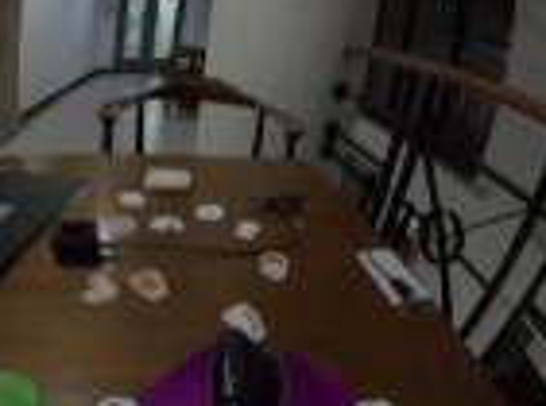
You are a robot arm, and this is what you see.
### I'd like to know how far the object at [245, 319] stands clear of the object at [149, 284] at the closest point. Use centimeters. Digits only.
5.7

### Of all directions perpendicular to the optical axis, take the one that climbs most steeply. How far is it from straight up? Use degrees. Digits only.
26

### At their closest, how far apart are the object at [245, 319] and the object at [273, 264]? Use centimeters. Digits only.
5.0

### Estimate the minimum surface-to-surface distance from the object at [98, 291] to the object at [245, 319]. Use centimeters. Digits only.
10.1

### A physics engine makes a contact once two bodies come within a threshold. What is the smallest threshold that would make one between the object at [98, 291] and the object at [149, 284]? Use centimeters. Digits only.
1.8

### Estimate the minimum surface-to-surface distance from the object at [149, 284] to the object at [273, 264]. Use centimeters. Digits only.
10.9

